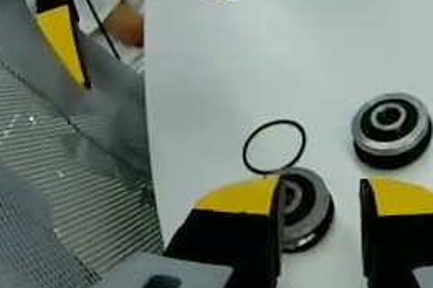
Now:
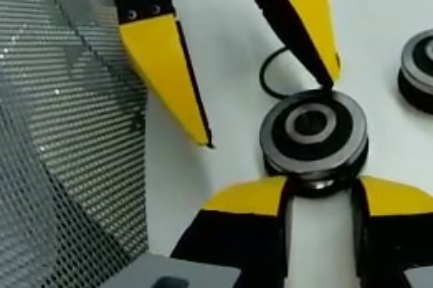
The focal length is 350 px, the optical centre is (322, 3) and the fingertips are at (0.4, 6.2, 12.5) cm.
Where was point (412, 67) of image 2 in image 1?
[361, 135]
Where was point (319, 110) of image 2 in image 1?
[289, 186]
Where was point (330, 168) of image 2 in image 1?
[303, 229]
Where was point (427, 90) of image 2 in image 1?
[376, 153]
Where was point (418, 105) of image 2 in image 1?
[372, 164]
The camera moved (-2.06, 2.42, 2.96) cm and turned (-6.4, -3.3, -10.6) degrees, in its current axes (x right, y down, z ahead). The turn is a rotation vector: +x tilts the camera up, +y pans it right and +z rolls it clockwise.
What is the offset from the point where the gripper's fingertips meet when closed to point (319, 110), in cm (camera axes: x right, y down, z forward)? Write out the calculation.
Match in image 1: (289, 186)
Lens distortion: too large to triangulate
Depth ≈ 13.2 cm
Right of the camera ≈ -0.1 cm
Down from the camera ≈ 4.2 cm
Offset = (right, down, depth) − fingertips = (-0.1, 4.2, 13.2) − (0.4, 6.2, 12.5) = (-0.5, -2.0, 0.7) cm
Would closing now pinch that exact spot? no
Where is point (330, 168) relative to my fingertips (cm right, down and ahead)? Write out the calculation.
Match in image 1: (303, 229)
Lens distortion: too large to triangulate
Depth ≈ 11.1 cm
Right of the camera ≈ 0.3 cm
Down from the camera ≈ 5.7 cm
Offset = (right, down, depth) − fingertips = (0.3, 5.7, 11.1) − (0.4, 6.2, 12.5) = (-0.1, -0.5, -1.4) cm
Would closing now pinch that exact spot? yes
